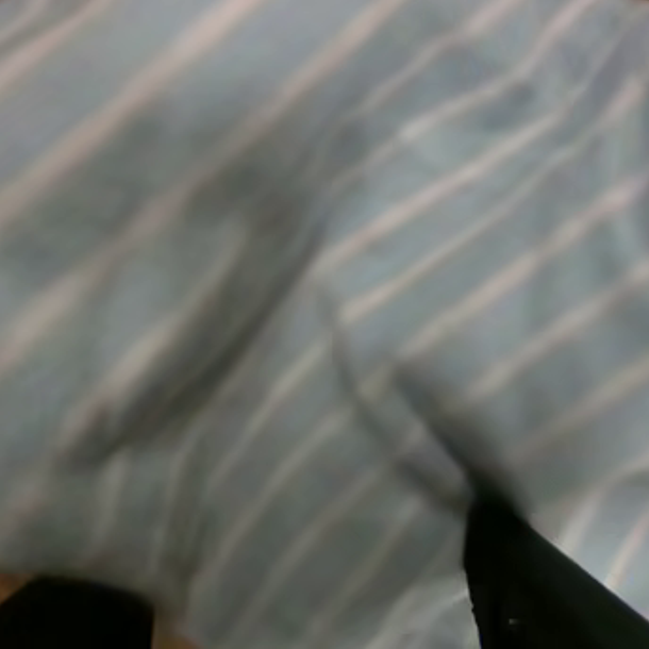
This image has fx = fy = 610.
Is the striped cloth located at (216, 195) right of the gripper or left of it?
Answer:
Left.
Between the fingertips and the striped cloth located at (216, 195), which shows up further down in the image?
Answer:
The fingertips.
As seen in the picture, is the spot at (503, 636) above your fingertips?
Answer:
No.
